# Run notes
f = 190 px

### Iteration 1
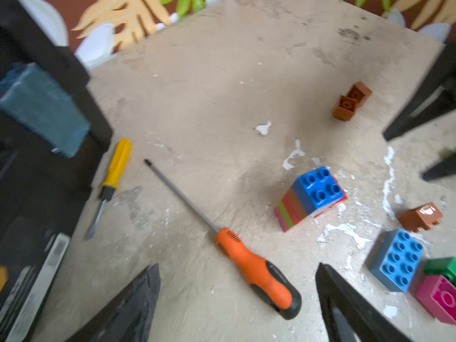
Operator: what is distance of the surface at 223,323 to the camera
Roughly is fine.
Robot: 0.20 m.
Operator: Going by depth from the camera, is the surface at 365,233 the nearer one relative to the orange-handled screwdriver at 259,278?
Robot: No.

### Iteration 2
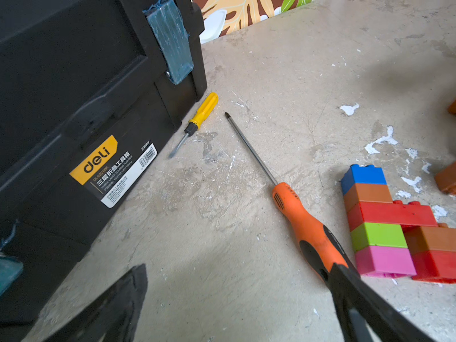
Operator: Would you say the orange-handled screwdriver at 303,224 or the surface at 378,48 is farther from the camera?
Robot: The surface at 378,48.
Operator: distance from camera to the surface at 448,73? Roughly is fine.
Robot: 0.29 m.
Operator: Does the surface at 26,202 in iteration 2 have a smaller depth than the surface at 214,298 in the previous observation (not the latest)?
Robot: Yes.
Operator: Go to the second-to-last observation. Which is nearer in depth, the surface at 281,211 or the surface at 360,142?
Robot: The surface at 281,211.
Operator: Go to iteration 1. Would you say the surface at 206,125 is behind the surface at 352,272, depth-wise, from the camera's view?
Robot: Yes.
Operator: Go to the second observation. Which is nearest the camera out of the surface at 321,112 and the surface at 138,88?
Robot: The surface at 138,88.
